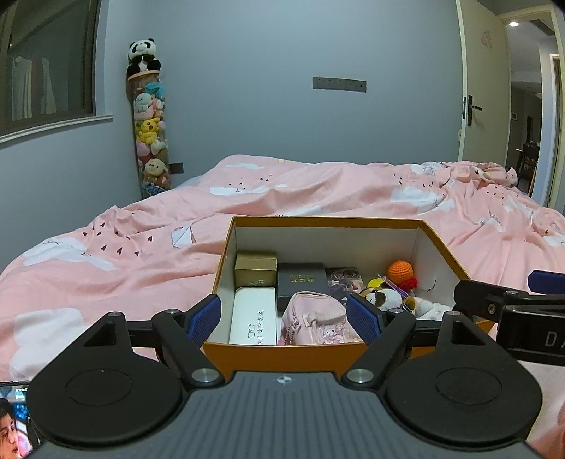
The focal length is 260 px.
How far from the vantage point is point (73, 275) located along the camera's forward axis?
0.263 m

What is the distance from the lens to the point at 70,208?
3.670 feet

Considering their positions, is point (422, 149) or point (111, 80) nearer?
point (111, 80)

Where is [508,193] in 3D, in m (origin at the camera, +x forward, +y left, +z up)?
(0.795, -0.937, 0.181)

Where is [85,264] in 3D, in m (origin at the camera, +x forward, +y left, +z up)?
(0.297, 0.283, -0.039)

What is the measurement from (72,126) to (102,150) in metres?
0.337

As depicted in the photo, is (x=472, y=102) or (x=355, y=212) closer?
(x=355, y=212)

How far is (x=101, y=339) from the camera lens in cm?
7.2

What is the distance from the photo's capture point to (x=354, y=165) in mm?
734

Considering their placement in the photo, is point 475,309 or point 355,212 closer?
point 475,309

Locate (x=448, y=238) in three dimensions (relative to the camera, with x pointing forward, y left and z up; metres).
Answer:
(0.502, -0.362, -0.005)

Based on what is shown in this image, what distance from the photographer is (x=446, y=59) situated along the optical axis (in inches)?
58.01

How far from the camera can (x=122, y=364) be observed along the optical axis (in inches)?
2.22

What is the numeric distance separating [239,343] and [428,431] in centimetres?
27.1

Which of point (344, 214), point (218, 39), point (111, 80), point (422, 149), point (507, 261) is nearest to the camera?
point (507, 261)

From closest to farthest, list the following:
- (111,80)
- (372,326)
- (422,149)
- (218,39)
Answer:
1. (372,326)
2. (111,80)
3. (218,39)
4. (422,149)

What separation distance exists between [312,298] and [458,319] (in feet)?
0.790

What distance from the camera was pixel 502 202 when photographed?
75.0cm

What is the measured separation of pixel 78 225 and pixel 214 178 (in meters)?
1.022

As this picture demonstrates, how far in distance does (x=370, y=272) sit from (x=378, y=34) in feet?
6.661

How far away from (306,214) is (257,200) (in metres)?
0.120

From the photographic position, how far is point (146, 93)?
1536 millimetres

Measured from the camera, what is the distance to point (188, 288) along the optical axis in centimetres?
31.2
